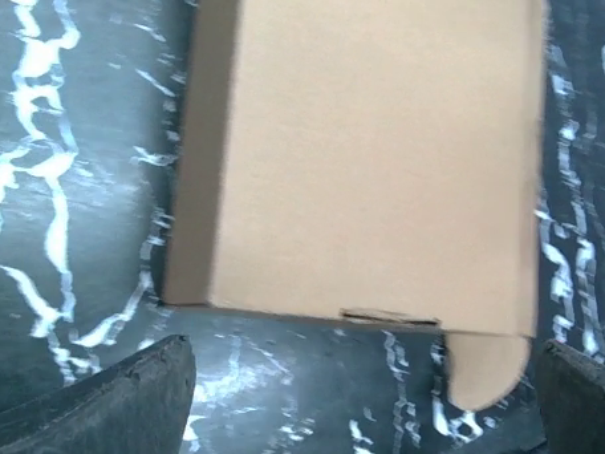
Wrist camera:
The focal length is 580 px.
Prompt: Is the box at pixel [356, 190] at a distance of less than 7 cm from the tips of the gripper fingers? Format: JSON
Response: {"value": false}

